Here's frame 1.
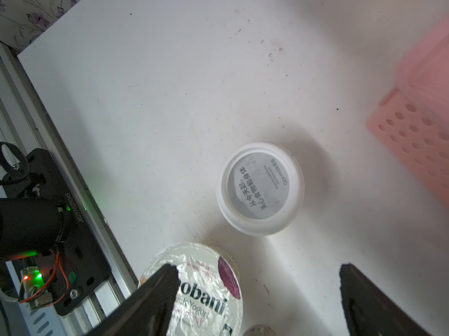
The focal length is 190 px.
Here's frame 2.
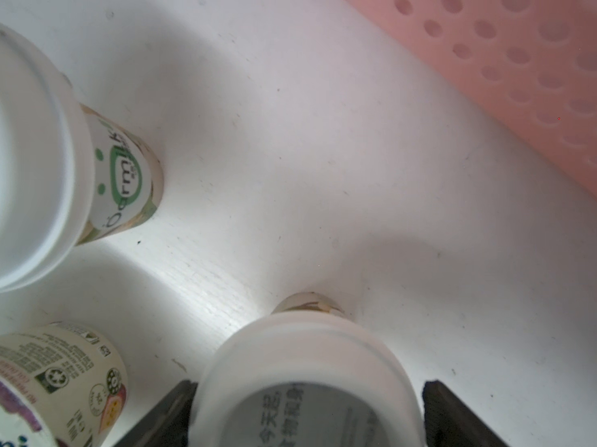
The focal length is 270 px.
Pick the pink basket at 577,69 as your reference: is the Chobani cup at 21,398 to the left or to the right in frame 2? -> Left
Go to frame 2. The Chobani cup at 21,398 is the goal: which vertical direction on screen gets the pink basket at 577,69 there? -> Down
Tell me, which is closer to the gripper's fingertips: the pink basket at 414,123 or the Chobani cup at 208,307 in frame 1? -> The Chobani cup
